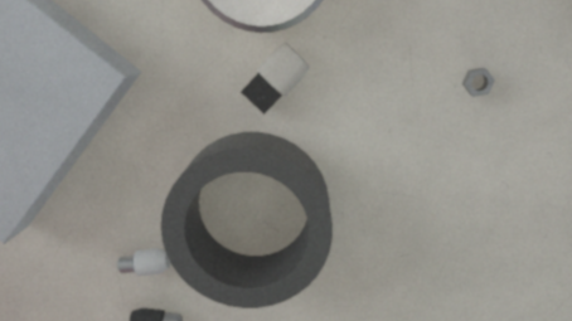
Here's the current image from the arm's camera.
> The box at (1, 98) is how far from the camera?
(A) 216 millimetres
(B) 325 millimetres
B
> The plug at (275, 77) is how far from the camera?
(A) 332 millimetres
(B) 194 millimetres
A
> The nut at (485, 86) is how far from the camera?
(A) 483 millimetres
(B) 339 millimetres
(C) 687 millimetres
B
> The surface at (284, 135) is how far from the camera?
(A) 575 millimetres
(B) 358 millimetres
B
